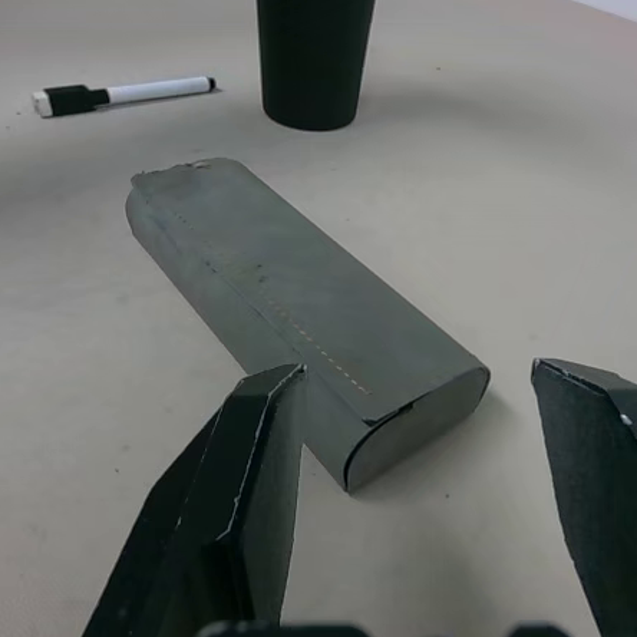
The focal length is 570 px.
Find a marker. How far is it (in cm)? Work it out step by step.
Location: (69, 99)
Edges: (34, 104), (215, 84)
Size in the image = √((215 - 34)² + (104 - 84)²) = 182 px
Physical size ≈ 11.0 cm
Depth = focal length · physical size / size in the image = 570 · 11.0 / 182 = 34.5 cm
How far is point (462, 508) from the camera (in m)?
0.168
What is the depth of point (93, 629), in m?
0.056
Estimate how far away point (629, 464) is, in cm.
7.0
